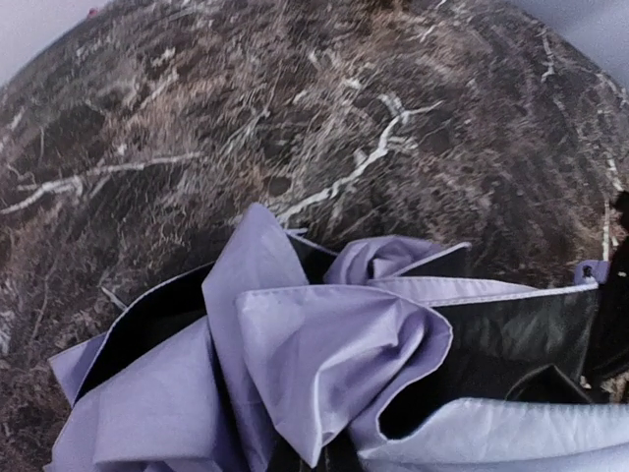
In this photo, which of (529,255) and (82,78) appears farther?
(82,78)

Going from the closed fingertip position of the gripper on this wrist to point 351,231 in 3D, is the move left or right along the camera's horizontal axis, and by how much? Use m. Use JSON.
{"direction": "right", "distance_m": 0.024}

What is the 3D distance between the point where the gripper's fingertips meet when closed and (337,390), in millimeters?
28

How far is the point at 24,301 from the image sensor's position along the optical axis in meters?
0.164

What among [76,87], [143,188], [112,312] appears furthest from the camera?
[76,87]

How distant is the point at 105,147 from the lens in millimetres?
211

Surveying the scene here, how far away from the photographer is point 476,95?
0.261 m

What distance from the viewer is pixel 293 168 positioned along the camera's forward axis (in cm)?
21.3

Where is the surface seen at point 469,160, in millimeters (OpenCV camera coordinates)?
(123, -57, 229)

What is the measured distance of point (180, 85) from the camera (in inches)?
9.34

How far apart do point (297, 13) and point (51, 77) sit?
0.256m

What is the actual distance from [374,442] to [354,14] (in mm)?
362

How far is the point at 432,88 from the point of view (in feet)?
0.843

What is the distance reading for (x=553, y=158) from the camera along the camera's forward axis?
24.3 cm

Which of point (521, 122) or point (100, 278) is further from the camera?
point (521, 122)

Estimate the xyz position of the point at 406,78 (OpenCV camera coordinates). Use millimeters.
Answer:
(86, -136, 259)

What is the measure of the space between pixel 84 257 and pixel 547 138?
1.278 feet

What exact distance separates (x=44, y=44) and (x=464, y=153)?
0.462 metres

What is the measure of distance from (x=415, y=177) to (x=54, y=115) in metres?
0.298

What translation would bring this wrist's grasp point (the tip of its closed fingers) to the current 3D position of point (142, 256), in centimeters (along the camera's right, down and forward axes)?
(-10.0, -4.3, 9.1)

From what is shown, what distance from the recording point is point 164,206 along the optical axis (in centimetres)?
19.7

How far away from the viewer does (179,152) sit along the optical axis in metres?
0.212

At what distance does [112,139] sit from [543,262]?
0.328 meters

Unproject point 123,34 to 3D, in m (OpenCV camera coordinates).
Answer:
(-0.186, -0.206, 0.265)

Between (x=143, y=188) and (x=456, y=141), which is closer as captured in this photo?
(x=143, y=188)

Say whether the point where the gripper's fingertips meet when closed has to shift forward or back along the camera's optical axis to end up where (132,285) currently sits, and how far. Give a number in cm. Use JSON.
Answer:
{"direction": "forward", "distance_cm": 8.4}

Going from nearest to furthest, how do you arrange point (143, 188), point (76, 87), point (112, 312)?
point (112, 312), point (143, 188), point (76, 87)
